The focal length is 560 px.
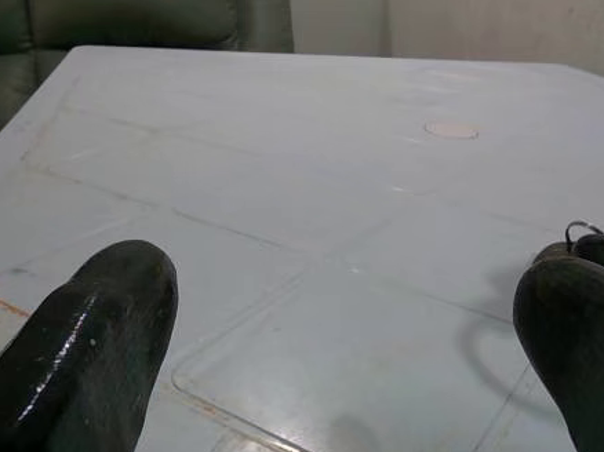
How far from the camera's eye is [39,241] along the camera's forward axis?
11.74 inches

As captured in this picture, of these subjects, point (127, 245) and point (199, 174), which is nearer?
point (127, 245)

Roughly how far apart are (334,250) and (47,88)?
0.425 m

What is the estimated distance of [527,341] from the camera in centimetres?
9.9

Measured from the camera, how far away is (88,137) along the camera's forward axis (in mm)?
453

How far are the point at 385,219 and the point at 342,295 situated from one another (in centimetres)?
9.1

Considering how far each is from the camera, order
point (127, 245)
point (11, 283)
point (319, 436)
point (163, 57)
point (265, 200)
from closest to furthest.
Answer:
point (127, 245) → point (319, 436) → point (11, 283) → point (265, 200) → point (163, 57)

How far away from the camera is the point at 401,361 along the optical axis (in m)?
0.226

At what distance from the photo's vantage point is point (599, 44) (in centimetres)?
95.7

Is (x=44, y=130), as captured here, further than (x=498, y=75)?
No

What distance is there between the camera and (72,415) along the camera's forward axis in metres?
0.062

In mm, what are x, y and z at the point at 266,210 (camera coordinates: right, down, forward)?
(-22, -10, 348)

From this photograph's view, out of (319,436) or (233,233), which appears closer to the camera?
(319,436)

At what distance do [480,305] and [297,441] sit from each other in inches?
4.76

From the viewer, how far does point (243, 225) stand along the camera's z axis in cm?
32.6

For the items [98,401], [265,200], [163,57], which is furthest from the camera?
[163,57]

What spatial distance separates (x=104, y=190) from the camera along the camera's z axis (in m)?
0.361

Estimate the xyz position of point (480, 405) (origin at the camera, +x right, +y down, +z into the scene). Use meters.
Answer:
(0.067, 0.067, 0.206)

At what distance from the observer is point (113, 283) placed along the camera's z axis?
0.269ft

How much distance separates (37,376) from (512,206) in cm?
35.6

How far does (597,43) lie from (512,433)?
96.8 cm

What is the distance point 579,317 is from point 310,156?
36.6cm

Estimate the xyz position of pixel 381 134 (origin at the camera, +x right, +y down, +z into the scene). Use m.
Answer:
(0.072, -0.083, 0.504)
